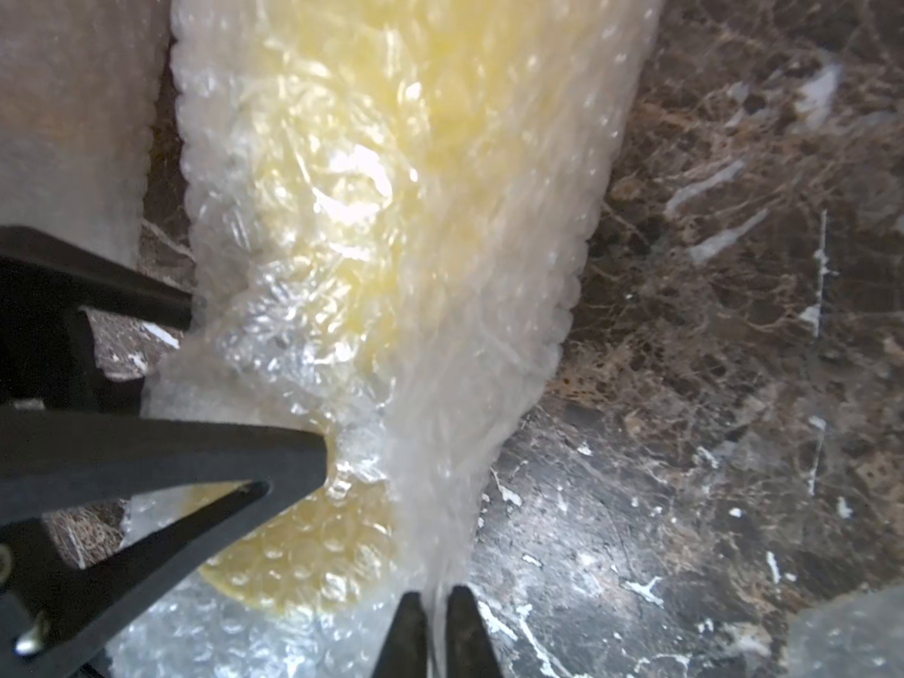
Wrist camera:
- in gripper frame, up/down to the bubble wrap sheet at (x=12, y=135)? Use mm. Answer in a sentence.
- You need 89 mm up.
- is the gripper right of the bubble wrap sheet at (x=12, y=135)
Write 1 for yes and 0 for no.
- 1
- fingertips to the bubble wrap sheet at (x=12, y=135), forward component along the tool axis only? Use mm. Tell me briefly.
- Approx. 91 mm.
